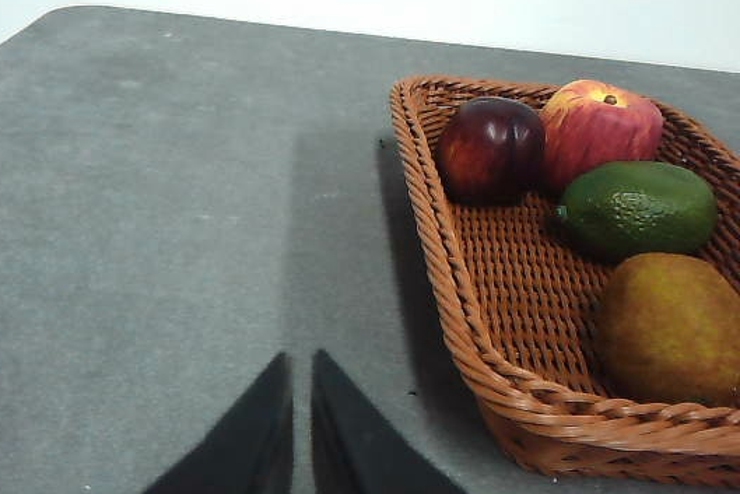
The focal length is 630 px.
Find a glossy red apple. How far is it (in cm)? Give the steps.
Location: (490, 147)
Edge pixels: (489, 97), (489, 203)
Span in pixels = 203 - 97 = 106 px
Physical span ≈ 6.3 cm
Depth = focal length × physical span / span in pixels = 630 × 6.3 / 106 = 37.4 cm
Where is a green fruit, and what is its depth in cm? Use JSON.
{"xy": [625, 209], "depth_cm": 32.5}
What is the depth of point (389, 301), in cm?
32.0
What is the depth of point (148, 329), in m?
0.287
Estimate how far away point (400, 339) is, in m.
0.298
